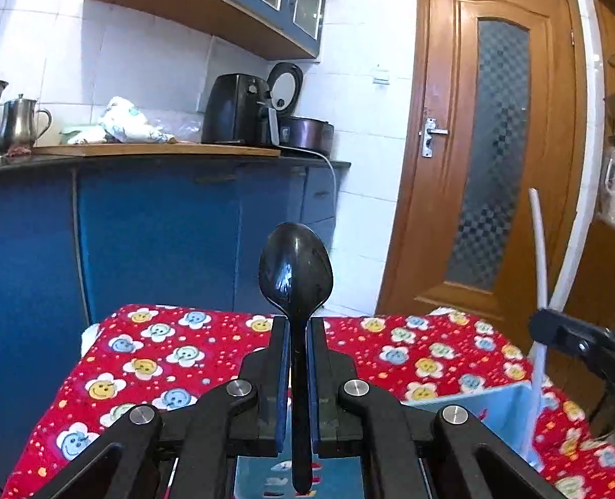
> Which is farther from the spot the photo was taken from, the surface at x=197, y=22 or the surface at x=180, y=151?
The surface at x=197, y=22.
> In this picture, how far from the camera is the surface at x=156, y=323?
35.9 centimetres.
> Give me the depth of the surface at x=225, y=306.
89.7 centimetres.
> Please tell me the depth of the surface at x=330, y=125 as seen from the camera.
133.6 centimetres.
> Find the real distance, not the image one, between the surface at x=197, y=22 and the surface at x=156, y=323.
117.4 centimetres.
